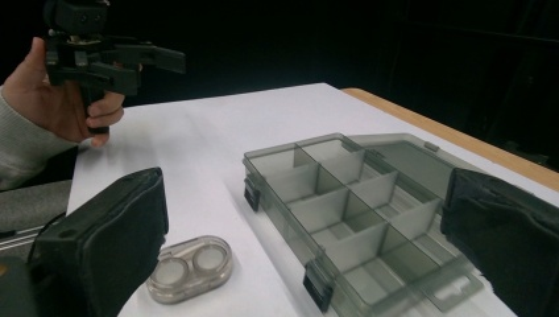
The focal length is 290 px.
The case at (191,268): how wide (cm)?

About 4.1 cm.

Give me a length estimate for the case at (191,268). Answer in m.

Looks like 0.063 m.

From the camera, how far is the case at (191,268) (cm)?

Maybe 21.1 cm.

